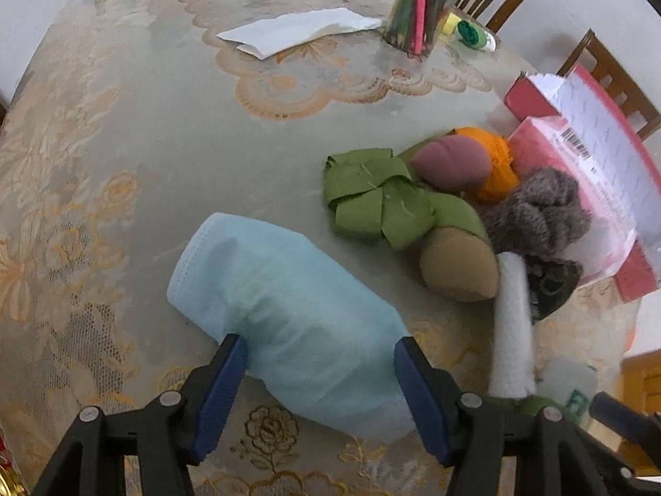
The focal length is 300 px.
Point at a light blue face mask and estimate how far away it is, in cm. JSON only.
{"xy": [321, 338], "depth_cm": 11.3}
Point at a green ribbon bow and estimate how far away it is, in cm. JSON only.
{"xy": [374, 197], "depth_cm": 14.6}
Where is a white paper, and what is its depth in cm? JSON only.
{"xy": [262, 38], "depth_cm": 21.0}
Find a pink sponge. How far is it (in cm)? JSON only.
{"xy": [454, 162], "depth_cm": 15.7}
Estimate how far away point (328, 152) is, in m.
0.18
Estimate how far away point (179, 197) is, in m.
0.15
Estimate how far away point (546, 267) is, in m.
0.15
